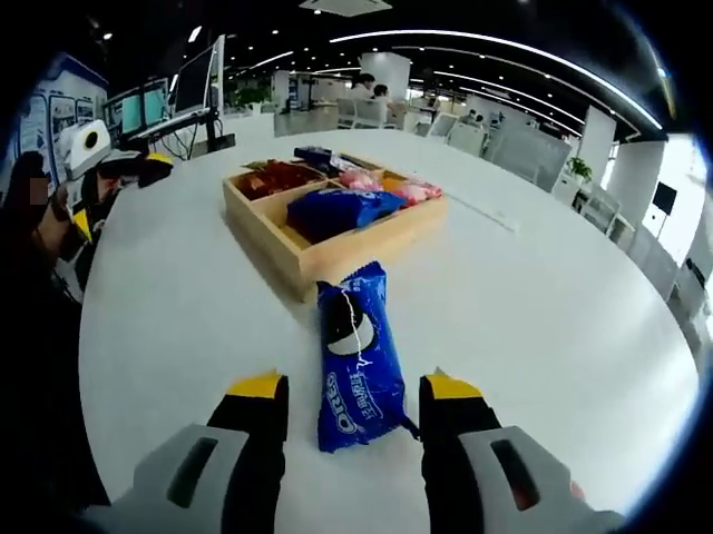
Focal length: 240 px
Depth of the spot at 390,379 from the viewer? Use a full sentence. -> The spot at 390,379 lies at roughly 10.0 centimetres from the camera.
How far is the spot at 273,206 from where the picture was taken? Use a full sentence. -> The distance from the camera to the spot at 273,206 is 22.7 centimetres.
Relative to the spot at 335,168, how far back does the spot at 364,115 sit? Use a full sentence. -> The additional distance from the camera to the spot at 364,115, beyond the spot at 335,168, is 245.7 centimetres.
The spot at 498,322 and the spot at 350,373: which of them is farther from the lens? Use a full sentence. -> From the camera's viewpoint, the farther of the spot at 498,322 and the spot at 350,373 is the spot at 498,322.
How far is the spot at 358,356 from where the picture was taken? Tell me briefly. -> The depth at the spot at 358,356 is 11.2 centimetres.
